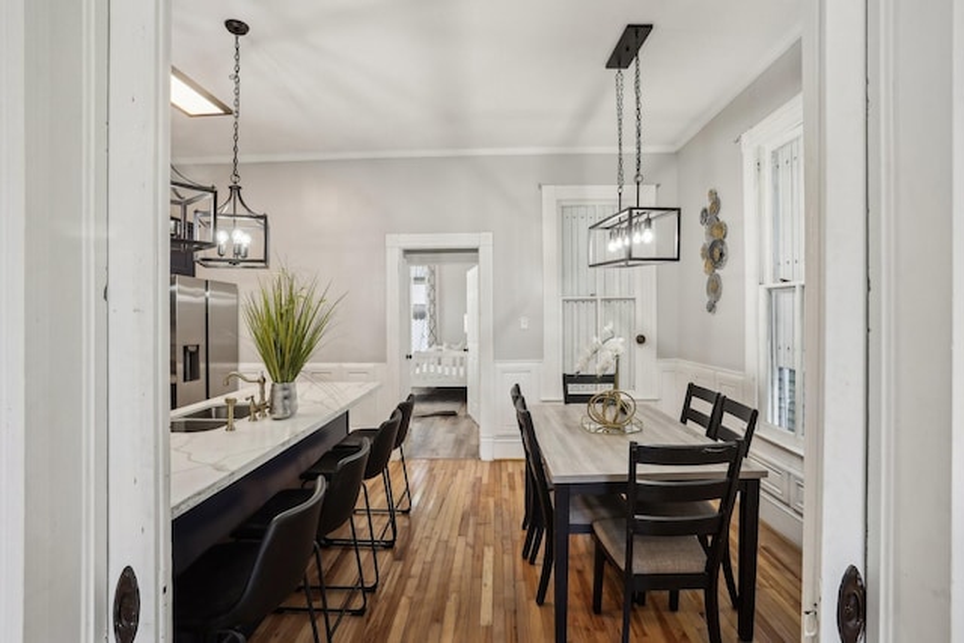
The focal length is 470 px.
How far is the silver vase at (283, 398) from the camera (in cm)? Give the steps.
Edges: (283, 382), (283, 419)
True span ≈ 18.3 cm
Apparent span = 419 − 382 = 37 px
Depth = focal length × true span ÷ apparent span = 470 × 18.3 ÷ 37 = 232.5 cm
